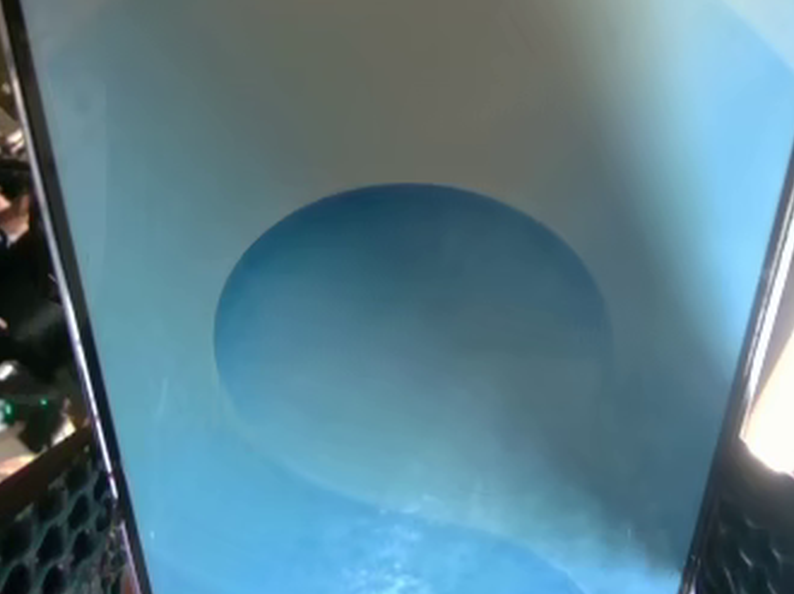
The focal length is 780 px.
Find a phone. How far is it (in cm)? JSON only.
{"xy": [422, 104], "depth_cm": 7.1}
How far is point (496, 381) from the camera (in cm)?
8.4
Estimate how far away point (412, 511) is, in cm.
9.2
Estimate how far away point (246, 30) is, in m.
0.068
